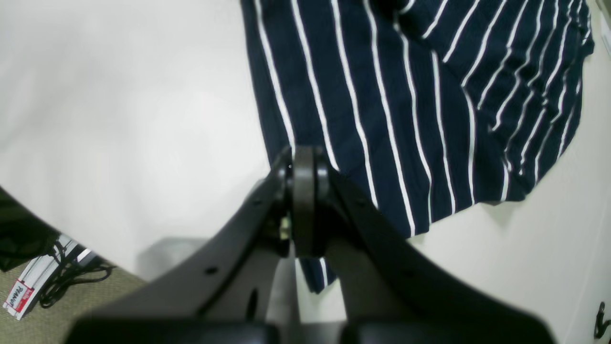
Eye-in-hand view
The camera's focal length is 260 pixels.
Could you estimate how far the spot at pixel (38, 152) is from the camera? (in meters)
0.119 m
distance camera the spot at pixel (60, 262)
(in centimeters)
64.4 cm
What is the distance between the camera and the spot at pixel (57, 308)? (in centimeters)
65.9 cm
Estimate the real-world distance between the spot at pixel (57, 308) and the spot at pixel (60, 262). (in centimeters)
12.9 cm
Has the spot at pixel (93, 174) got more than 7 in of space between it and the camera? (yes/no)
no
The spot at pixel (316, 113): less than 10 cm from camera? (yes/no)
no
